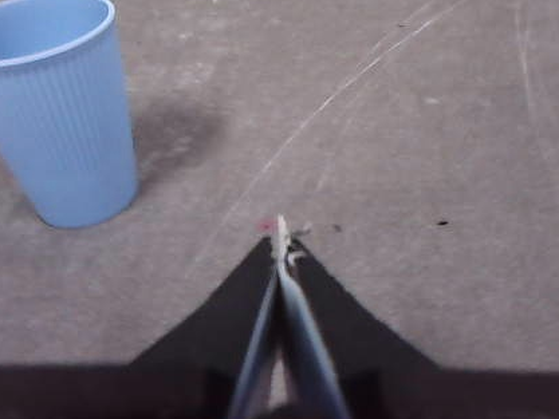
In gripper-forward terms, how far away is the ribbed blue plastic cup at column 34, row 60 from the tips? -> Around 13.8cm to go.
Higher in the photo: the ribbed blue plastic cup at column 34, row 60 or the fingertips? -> In the photo, the ribbed blue plastic cup at column 34, row 60 appears higher than the fingertips.
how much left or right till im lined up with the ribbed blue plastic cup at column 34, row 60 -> 10.5cm to the left.
